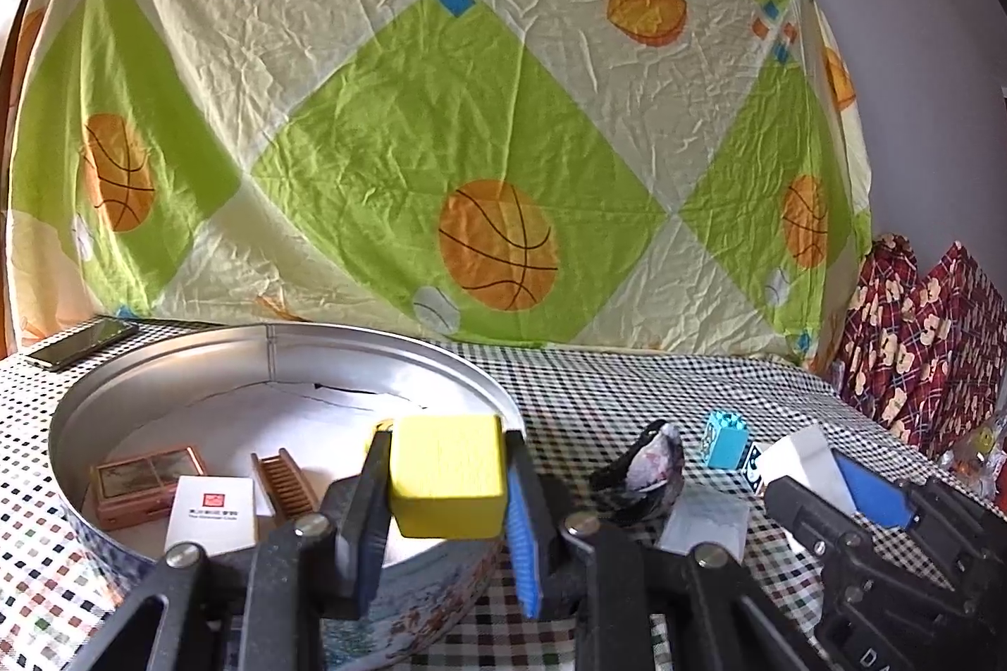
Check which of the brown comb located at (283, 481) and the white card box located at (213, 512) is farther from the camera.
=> the brown comb
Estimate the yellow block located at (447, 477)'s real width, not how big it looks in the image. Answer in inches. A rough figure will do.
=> 1 in
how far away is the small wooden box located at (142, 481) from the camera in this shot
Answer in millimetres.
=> 184 mm
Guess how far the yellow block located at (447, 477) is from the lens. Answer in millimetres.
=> 100 mm
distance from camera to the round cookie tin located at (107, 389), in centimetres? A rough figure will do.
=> 22 cm
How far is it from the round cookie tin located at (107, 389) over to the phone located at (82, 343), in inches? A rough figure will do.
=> 10 in
